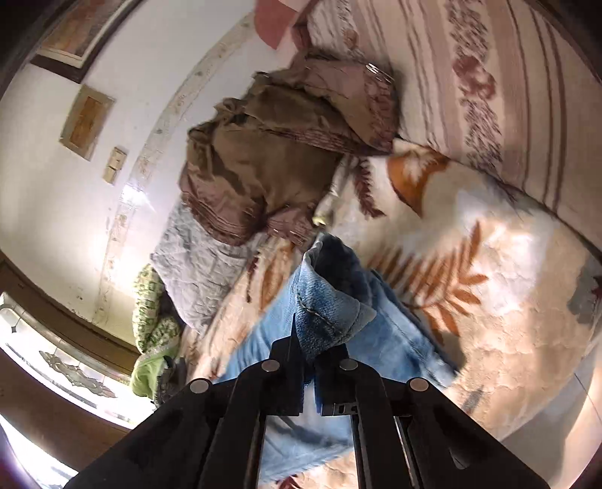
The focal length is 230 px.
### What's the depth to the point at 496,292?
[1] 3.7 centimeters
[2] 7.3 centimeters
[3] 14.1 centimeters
3

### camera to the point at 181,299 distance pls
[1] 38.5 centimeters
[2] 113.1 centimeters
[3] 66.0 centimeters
3

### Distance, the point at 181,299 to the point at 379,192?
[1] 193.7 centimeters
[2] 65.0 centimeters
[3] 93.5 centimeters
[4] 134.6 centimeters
2

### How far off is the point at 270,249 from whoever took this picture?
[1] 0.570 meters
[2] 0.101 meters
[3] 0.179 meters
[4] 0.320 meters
1

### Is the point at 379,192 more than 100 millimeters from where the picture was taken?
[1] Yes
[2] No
1

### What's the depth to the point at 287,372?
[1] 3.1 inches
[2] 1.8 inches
1

